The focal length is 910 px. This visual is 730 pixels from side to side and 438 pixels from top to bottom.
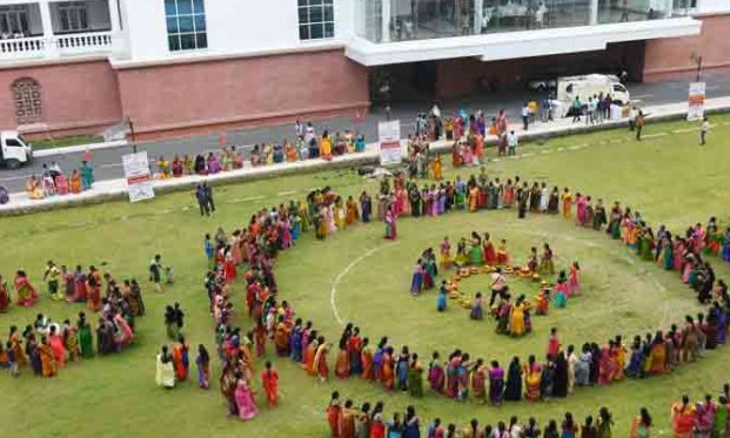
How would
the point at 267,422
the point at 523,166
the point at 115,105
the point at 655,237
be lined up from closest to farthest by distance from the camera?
the point at 267,422 < the point at 655,237 < the point at 523,166 < the point at 115,105

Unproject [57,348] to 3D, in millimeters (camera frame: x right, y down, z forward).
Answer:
(-6943, 2915, 20506)

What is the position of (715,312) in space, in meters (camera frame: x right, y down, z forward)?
(7.72, 2.07, 20.20)

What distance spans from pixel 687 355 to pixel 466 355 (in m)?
4.97

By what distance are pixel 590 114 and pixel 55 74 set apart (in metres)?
23.3

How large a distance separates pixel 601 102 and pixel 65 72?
76.8 ft

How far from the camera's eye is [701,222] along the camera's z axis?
2799 cm

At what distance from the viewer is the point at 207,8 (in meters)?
39.8

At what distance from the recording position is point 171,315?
70.9 feet

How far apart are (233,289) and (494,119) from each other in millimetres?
19173

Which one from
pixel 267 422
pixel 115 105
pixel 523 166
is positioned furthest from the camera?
pixel 115 105

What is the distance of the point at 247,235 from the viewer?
26244 millimetres

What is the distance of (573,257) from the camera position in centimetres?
2570

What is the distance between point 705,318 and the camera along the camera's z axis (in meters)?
20.7

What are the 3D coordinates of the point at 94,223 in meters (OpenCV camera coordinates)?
(-9.05, 0.16, 30.46)

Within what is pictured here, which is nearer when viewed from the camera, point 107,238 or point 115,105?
point 107,238

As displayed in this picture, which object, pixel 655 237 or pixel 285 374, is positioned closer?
pixel 285 374

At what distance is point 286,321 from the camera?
68.6ft

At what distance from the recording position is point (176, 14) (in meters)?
39.3

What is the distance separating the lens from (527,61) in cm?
4663

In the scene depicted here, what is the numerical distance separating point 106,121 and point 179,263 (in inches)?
669

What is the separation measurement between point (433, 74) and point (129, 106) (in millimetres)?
14994

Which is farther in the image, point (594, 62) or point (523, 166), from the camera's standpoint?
point (594, 62)
